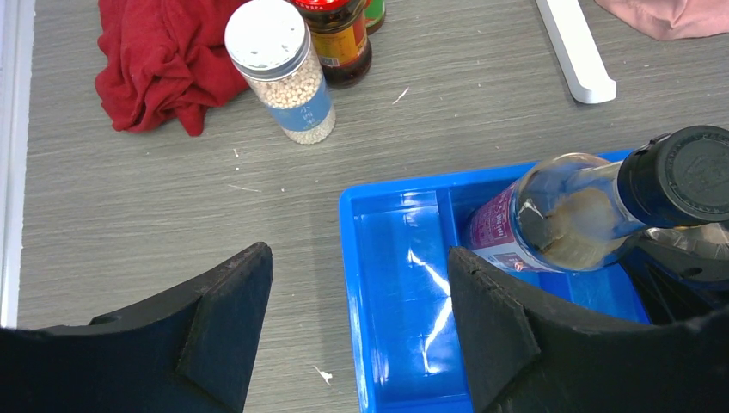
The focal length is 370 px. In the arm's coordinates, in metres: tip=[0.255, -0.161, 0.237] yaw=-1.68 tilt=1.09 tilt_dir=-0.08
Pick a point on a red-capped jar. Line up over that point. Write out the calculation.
Red-capped jar: at (333, 16)
Going straight down, the gripper lands at: (371, 276)
Error right in the picture ≈ -0.026 m
Error up in the picture ≈ 0.193 m
Picture right, in the arm's axes = (cos(yaw), sin(yaw)) = (cos(-1.68), sin(-1.68)) = (-0.109, -0.994)
Picture up, in the arm's axes = (-sin(yaw), cos(yaw)) = (0.994, -0.109)
Move = error right × picture right + error up × picture up = -0.026 × (-0.109, -0.994) + 0.193 × (0.994, -0.109) = (0.195, 0.005) m
Goal = tip + move = (0.255, -0.161) + (0.195, 0.005) = (0.450, -0.156) m
Distance to move = √(0.195² + 0.005²) = 0.195 m
Already lined up (within 0.02 m)? 0.195 ≥ 0.02, so no
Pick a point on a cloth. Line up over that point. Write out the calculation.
Cloth: at (170, 77)
Going straight down, the gripper lands at: (371, 276)
Error right in the picture ≈ -0.188 m
Error up in the picture ≈ 0.182 m
Picture right, in the arm's axes = (cos(yaw), sin(yaw)) = (cos(-1.68), sin(-1.68)) = (-0.109, -0.994)
Picture up, in the arm's axes = (-sin(yaw), cos(yaw)) = (0.994, -0.109)
Move = error right × picture right + error up × picture up = -0.188 × (-0.109, -0.994) + 0.182 × (0.994, -0.109) = (0.201, 0.167) m
Goal = tip + move = (0.255, -0.161) + (0.201, 0.167) = (0.456, 0.006) m
Distance to move = √(0.201² + 0.167²) = 0.261 m
Already lined up (within 0.02 m)? 0.261 ≥ 0.02, so no
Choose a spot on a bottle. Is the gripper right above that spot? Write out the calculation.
Bottle: at (555, 225)
Going straight down, the gripper lands at: (371, 276)
Error right in the picture ≈ 0.098 m
Error up in the picture ≈ 0.017 m
Picture right, in the arm's axes = (cos(yaw), sin(yaw)) = (cos(-1.68), sin(-1.68)) = (-0.109, -0.994)
Picture up, in the arm's axes = (-sin(yaw), cos(yaw)) = (0.994, -0.109)
Move = error right × picture right + error up × picture up = 0.098 × (-0.109, -0.994) + 0.017 × (0.994, -0.109) = (0.006, -0.099) m
Goal = tip + move = (0.255, -0.161) + (0.006, -0.099) = (0.261, -0.260) m
Distance to move = √(0.006² + (-0.099)²) = 0.099 m
Lined up (within 0.02 m)? 0.099 ≥ 0.02, so no
